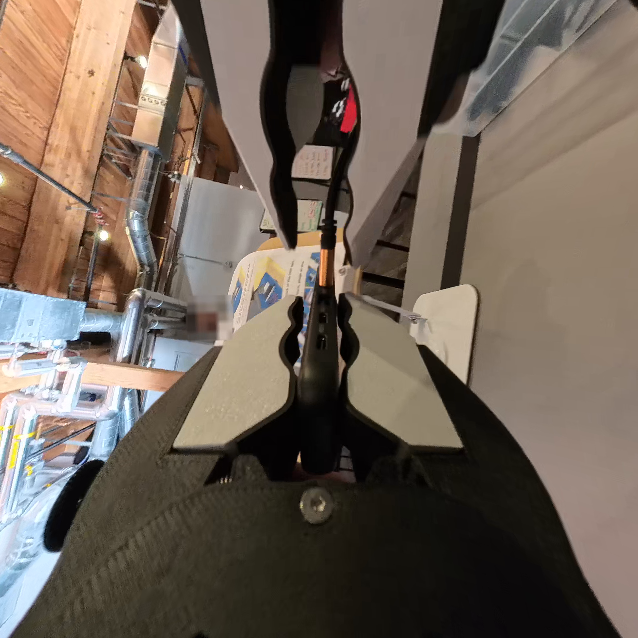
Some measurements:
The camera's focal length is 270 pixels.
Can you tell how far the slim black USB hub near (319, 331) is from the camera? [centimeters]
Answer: Around 9.3 cm.
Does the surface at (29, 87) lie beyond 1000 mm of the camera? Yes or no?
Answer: Yes.
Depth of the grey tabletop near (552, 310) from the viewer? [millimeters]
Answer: Around 251 mm.
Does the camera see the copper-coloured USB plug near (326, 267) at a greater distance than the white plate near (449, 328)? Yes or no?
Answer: No.
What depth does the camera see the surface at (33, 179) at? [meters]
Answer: Around 2.438 m.
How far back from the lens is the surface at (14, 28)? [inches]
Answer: Around 81.8 in.
